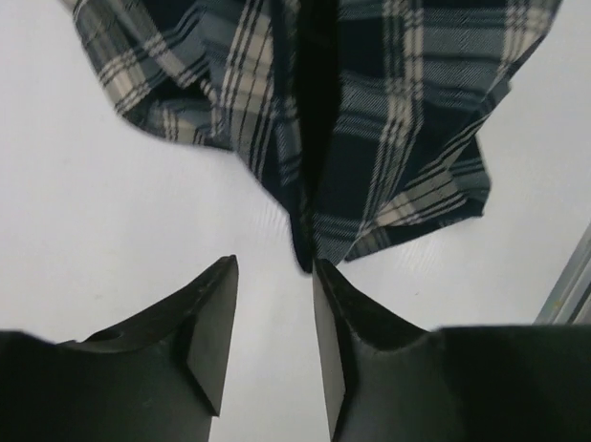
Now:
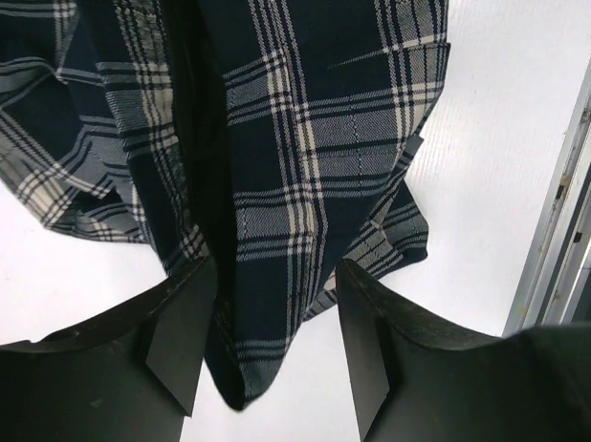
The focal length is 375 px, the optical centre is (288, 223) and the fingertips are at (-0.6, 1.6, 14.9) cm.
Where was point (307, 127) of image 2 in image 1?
[416, 33]
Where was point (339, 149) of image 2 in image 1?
[444, 58]
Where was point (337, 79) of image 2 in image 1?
out of view
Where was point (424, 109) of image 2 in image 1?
[533, 38]
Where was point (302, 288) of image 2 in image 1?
[384, 181]
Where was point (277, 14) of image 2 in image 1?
out of view
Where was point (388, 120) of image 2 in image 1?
[496, 40]
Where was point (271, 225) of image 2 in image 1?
[372, 106]
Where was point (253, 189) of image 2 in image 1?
[360, 72]
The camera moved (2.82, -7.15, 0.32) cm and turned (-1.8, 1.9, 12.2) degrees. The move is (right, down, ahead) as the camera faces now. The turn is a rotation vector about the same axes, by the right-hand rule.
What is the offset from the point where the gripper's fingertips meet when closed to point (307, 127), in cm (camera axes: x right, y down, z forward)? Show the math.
In image 1: (416, 33)
Lens distortion: small
With the camera's turn undone = (416, 33) rotated by (1.8, -1.9, -12.2) degrees = (360, -2)
Shift in y = -2 - 127 = -129 px
Pixels from centre = -2 - 223 = -225 px
Depth = (focal length * move down - pixels from centre * move ahead) / shift = (375 * (-7.15) - (-225) * 0.32) / (-129) = (-2681.25 - (-72)) / (-129) = -2609.25 / (-129) = 20.2 cm
Right of the camera = (x - centre x) * depth / focal length = (307 - 288) * 20.2 / 375 = 1.0 cm
Down from the camera = (y - centre y) * depth / focal length = (127 - 223) * 20.2 / 375 = -5.2 cm
From the fingertips = (right, down, depth) - fingertips = (1.0, -5.2, 20.2) - (-0.6, 1.6, 14.9) = (1.6, -6.8, 5.3) cm
Would the fingertips close on that exact spot? no
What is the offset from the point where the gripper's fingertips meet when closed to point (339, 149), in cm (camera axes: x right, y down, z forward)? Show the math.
In image 1: (444, 58)
Lens distortion: small
With the camera's turn undone = (444, 58) rotated by (1.8, -1.9, -12.2) degrees = (392, 18)
Shift in y = 18 - 149 = -131 px
Pixels from centre = 18 - 223 = -205 px
Depth = (focal length * move down - pixels from centre * move ahead) / shift = (375 * (-7.15) - (-205) * 0.32) / (-131) = (-2681.25 - (-65.6)) / (-131) = -2615.65 / (-131) = 20.0 cm
Right of the camera = (x - centre x) * depth / focal length = (339 - 288) * 20.0 / 375 = 2.7 cm
Down from the camera = (y - centre y) * depth / focal length = (149 - 223) * 20.0 / 375 = -3.9 cm
From the fingertips = (right, down, depth) - fingertips = (2.7, -3.9, 20.0) - (-0.6, 1.6, 14.9) = (3.3, -5.5, 5.1) cm
Would the fingertips close on that exact spot? no
